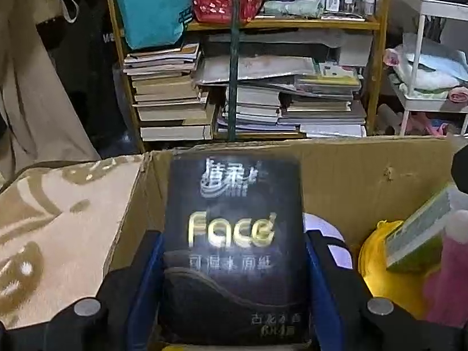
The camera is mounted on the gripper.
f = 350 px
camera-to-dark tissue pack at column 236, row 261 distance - 4.0 in
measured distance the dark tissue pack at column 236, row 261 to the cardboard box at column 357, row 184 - 6.3 in
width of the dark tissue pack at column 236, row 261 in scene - 1.7 in
